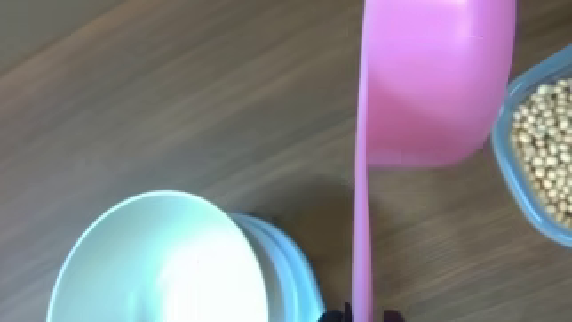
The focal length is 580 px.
Q1. In this picture, how far from the camera is pixel <400, 287> in centimetres? No need to be exact.
A1. Pixel <400, 287> lies at roughly 42 cm from the camera.

Q2. How much distance separates the camera from pixel <180, 15> in centimetres? No need to be exact.
A2. The camera depth at pixel <180, 15> is 57 cm.

Q3. How far off is pixel <443, 63> from whoever took this picture in centimetres? No need to be exact.
A3. The distance between the lens and pixel <443, 63> is 11 cm.

Q4. is pixel <157, 260> nearer to camera compared to pixel <73, 59>
A4. Yes.

